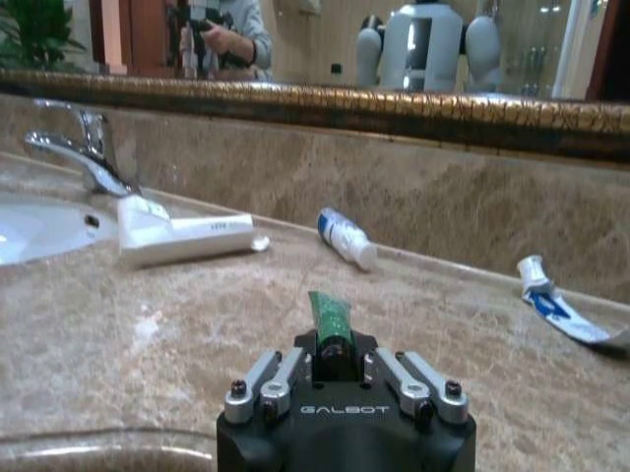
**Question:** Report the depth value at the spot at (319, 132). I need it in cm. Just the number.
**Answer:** 52.8

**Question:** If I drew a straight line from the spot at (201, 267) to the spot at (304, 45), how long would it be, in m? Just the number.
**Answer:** 3.001

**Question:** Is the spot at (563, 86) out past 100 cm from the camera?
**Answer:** yep

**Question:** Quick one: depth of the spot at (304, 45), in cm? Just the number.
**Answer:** 301.6

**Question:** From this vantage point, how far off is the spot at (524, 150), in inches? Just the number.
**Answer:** 16.5

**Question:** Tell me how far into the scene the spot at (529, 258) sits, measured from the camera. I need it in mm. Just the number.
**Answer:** 426

